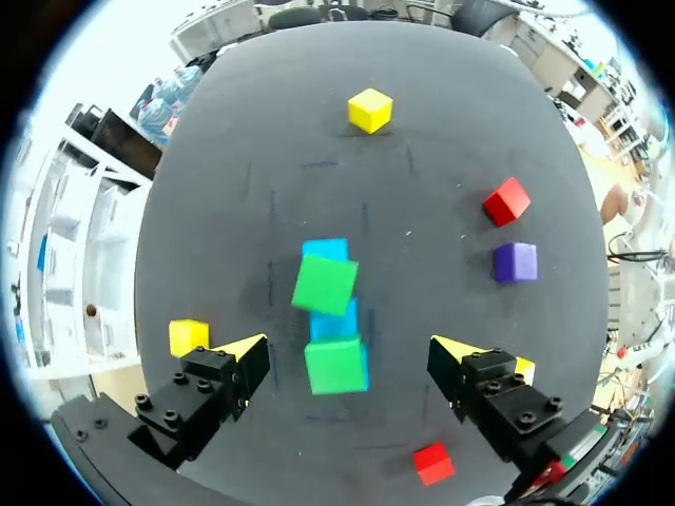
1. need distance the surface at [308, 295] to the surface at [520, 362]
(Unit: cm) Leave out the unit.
19.7
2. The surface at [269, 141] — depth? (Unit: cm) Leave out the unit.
20.7
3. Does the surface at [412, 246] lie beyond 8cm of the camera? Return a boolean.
True
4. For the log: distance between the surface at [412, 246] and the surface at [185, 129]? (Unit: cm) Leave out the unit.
36.0
